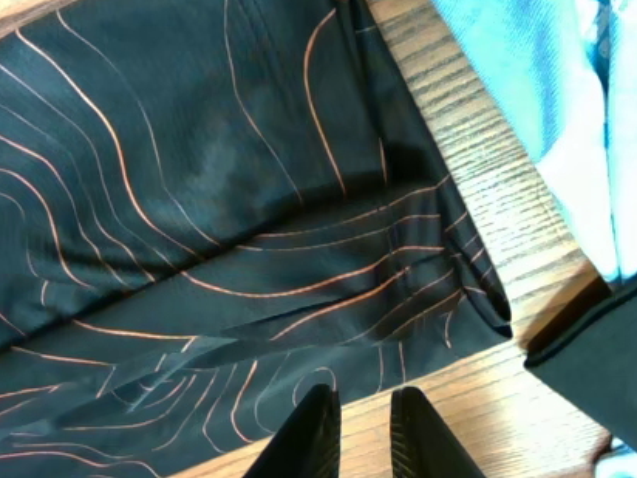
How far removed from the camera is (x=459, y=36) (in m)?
0.13

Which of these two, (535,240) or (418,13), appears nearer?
(418,13)

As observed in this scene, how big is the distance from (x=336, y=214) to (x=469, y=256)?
0.05 metres

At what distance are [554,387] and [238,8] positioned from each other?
183 mm

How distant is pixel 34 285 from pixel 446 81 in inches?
6.27

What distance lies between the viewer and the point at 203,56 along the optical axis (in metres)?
0.14

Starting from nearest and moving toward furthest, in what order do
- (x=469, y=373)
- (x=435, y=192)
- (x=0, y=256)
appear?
(x=435, y=192), (x=0, y=256), (x=469, y=373)

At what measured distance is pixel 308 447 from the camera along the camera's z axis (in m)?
0.07

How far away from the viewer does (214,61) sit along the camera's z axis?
0.14m

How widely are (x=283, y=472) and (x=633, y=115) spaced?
0.399 ft

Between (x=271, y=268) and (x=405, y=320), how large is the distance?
54 millimetres

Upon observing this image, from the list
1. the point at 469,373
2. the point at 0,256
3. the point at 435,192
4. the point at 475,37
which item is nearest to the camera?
the point at 475,37

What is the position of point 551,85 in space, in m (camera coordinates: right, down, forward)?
(0.061, -0.040, 0.124)

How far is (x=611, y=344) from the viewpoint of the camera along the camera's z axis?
0.18 metres

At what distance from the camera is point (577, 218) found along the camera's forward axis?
0.499ft

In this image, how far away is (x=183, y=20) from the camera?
0.13 meters

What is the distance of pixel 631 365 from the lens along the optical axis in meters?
0.18

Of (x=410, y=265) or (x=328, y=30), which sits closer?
(x=328, y=30)

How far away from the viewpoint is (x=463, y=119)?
14.4cm

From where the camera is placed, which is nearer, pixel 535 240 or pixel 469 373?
pixel 535 240

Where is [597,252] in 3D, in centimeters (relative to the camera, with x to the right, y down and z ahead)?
(9.4, 0.5, 16.0)

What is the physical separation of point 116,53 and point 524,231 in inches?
5.38

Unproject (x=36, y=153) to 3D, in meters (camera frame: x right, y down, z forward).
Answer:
(-0.085, -0.026, 0.159)
